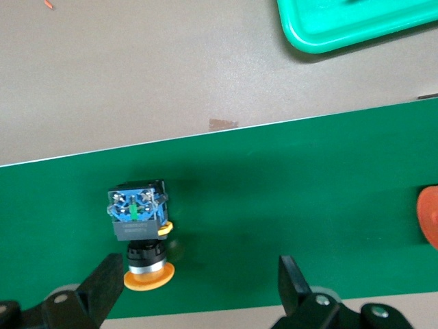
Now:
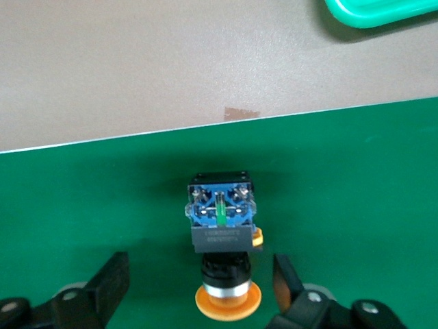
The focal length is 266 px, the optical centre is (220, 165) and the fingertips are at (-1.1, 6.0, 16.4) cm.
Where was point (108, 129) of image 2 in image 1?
[114, 140]
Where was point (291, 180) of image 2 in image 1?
[262, 180]
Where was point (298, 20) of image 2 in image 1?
[266, 46]
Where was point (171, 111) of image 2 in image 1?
[165, 123]
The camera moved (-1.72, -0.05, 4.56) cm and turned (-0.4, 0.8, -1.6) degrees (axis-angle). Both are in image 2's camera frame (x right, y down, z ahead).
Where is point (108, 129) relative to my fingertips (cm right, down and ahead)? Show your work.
Same point in image 1: (114, 140)
Lens distortion: small
Without the rotation = (114, 140) rotated by (0.4, -0.8, 1.6) degrees = (110, 135)
Shift in y = 135 − 129 = 6 px, too small to triangulate
Depth ≈ 23.4 cm
Right of the camera ≈ -10.0 cm
Down from the camera ≈ -3.2 cm
Offset = (right, down, depth) − fingertips = (-10.0, -3.2, 23.4) − (-1.1, 6.0, 16.4) = (-8.9, -9.2, 7.0) cm
If I closed now, would that point be between the fingertips? no
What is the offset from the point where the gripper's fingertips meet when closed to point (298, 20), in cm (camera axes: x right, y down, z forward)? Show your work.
Same point in image 1: (266, 46)
Lens distortion: small
Without the rotation = (266, 46) rotated by (0.4, -0.8, 1.6) degrees = (266, 45)
Shift in x = 266 − 298 = -32 px
Pixels from centre = 266 − 220 = 46 px
Depth = (focal length × move right − pixels from centre × move ahead) / shift = (266 × (-1.72) − 46 × 4.56) / (-32) = (-457.52 − 209.76) / (-32) = -667.28 / (-32) = 20.9 cm
Right of the camera ≈ 6.2 cm
Down from the camera ≈ -11.6 cm
Offset = (right, down, depth) − fingertips = (6.2, -11.6, 20.9) − (-1.1, 6.0, 16.4) = (7.3, -17.6, 4.5) cm
If I closed now, would that point be between the fingertips? no
